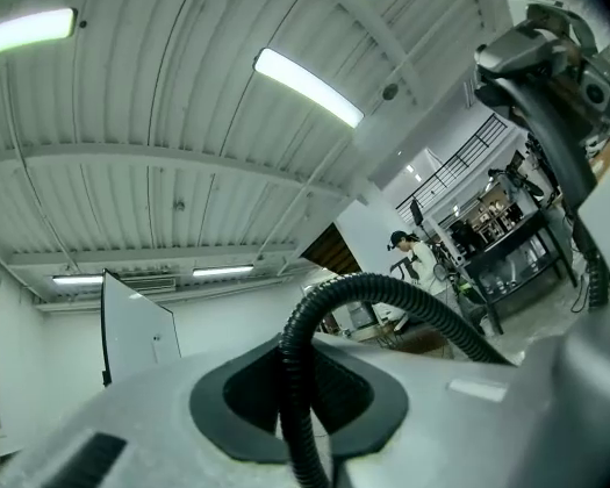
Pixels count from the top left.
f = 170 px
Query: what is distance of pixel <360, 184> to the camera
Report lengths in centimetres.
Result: Around 274.1 cm.
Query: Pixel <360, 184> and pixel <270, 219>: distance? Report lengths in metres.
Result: Around 1.612 m.
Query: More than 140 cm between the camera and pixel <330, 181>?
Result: Yes.
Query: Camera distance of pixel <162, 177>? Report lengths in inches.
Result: Around 58.1 in.
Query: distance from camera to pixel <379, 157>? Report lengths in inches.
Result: Around 97.3 in.
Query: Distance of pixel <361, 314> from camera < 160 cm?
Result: No.
